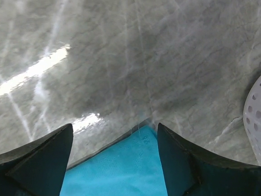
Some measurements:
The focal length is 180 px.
Test item: indicate whether the shirt at (130, 180) is located left or right of the gripper. right
How far does the shirt at (130, 180) lie from the point of view of this shot, in cm? Digits only. 19.6
